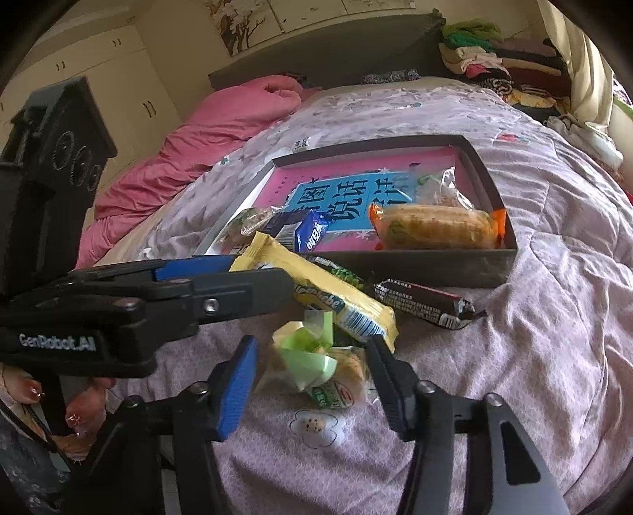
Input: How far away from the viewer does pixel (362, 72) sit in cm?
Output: Looks like 133.2 cm.
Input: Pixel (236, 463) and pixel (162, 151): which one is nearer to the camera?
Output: Closer: pixel (236, 463)
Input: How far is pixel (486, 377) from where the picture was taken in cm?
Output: It's 10.7 cm away.
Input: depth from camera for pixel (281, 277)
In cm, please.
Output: 10.4 cm.
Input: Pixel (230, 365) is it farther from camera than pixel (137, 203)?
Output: nope
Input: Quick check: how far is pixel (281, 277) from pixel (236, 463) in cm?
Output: 13.2 cm
